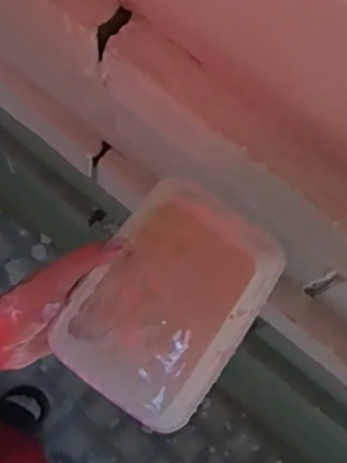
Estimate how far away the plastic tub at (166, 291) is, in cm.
45.3
